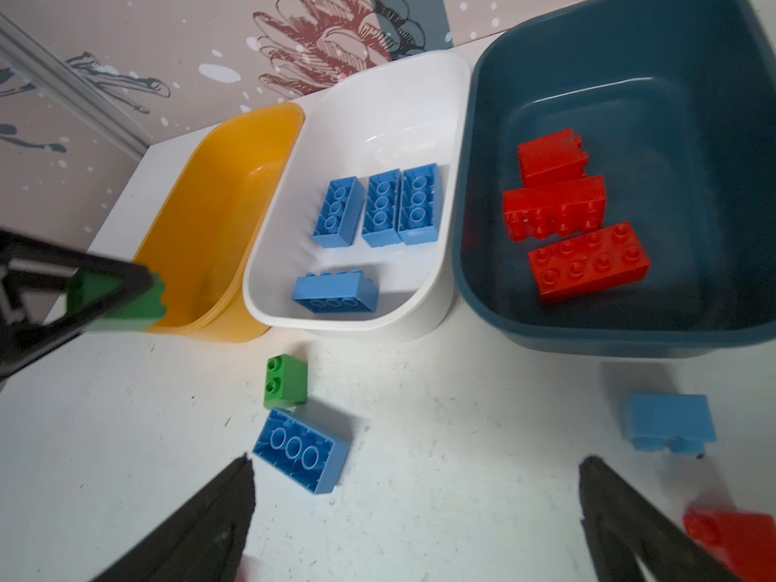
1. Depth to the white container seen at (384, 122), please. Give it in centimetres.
35 centimetres
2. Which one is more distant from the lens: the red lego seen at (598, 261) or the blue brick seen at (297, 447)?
The blue brick
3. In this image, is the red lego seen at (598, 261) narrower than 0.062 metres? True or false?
True
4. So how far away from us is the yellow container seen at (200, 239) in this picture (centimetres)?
38 centimetres
